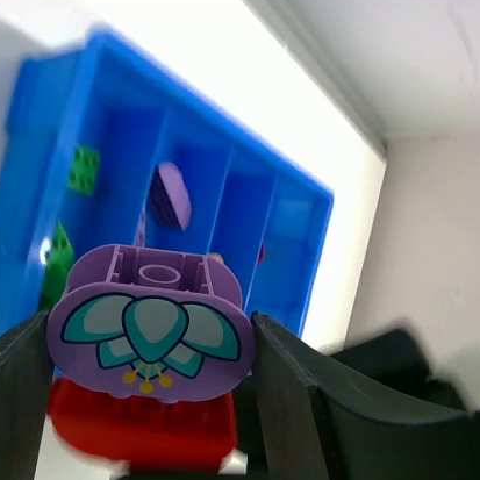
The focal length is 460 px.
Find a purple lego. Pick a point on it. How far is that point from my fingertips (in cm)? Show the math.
Where the fingertips would meet: at (152, 321), depth ≈ 14.9 cm
Purple lego: at (151, 322), depth ≈ 13.0 cm
Ahead = object depth − fingertip depth = 13.0 − 14.9 = -1.9 cm
Right of the fingertips ≈ 0.1 cm
Down from the fingertips ≈ -0.2 cm
Distance = √(ahead² + right² + down²) = √((-1.9)² + 0.1² + (-0.2)²) = 1.9 cm
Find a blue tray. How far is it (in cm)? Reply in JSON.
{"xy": [250, 179], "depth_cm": 45.7}
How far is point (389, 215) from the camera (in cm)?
85.6
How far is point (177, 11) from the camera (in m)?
0.399
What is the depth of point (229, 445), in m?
0.152
